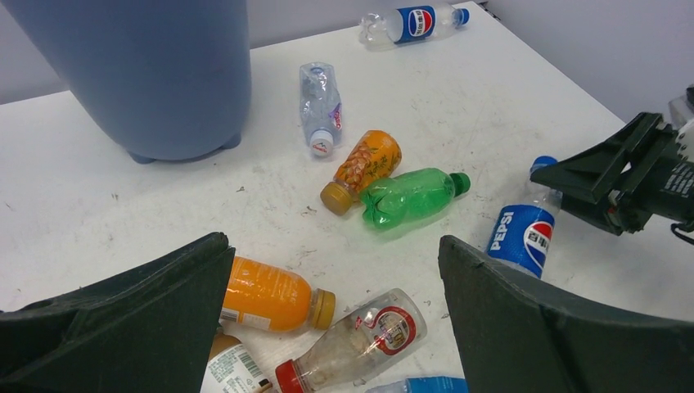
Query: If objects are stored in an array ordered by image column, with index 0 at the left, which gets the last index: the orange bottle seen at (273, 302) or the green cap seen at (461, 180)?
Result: The green cap
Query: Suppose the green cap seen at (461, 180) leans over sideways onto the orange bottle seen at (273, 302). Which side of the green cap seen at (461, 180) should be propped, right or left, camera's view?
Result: Left
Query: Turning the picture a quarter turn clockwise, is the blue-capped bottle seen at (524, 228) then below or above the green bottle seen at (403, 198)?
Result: Below
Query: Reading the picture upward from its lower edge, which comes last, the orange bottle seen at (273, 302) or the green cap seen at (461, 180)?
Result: The green cap
